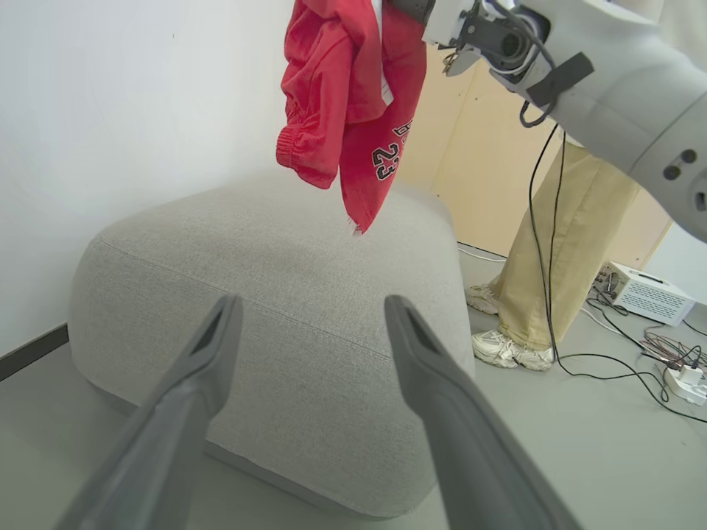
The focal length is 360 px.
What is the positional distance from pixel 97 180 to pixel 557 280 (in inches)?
44.22

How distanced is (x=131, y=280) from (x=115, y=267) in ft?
0.10

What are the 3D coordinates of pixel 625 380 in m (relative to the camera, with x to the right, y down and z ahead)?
(0.933, 0.397, 1.257)

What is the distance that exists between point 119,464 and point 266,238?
0.48m

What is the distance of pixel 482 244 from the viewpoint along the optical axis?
7.272ft

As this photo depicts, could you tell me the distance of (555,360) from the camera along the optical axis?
1126mm

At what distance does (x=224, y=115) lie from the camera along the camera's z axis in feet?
3.11

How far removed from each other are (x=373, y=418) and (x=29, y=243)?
2.083ft

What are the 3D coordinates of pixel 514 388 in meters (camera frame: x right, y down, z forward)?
(0.455, 0.352, 1.029)

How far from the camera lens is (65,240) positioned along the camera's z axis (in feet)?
2.02

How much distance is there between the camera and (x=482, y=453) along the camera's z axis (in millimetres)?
57

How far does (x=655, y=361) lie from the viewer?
1.48 meters

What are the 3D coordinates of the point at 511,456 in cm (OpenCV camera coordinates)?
(2.5, 3.1, 5.7)

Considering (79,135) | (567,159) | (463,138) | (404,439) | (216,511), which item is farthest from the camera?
(463,138)

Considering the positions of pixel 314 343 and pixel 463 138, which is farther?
pixel 463 138

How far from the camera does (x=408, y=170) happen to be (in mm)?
2028

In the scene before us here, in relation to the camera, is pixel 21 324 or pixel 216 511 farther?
pixel 21 324

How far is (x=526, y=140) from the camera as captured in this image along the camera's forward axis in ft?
6.36

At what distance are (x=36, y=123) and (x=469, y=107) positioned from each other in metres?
1.85

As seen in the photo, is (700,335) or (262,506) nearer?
(262,506)

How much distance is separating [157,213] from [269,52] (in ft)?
2.45

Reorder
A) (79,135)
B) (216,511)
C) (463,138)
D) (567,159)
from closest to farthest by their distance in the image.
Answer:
1. (216,511)
2. (79,135)
3. (567,159)
4. (463,138)

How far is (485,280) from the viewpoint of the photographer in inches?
68.97
